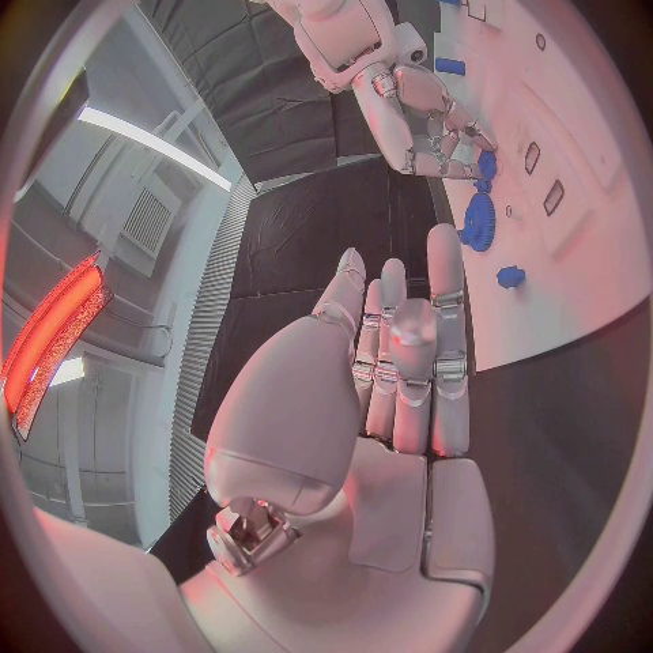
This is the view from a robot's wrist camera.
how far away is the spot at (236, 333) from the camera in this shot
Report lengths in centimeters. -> roughly 102.8 cm
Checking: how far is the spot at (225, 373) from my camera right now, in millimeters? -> roughly 993 mm
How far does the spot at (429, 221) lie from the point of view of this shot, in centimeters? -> roughly 73.2 cm
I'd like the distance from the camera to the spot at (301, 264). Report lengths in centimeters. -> roughly 95.4 cm
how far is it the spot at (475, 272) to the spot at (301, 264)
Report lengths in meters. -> roughly 0.855 m
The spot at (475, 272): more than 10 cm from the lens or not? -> yep
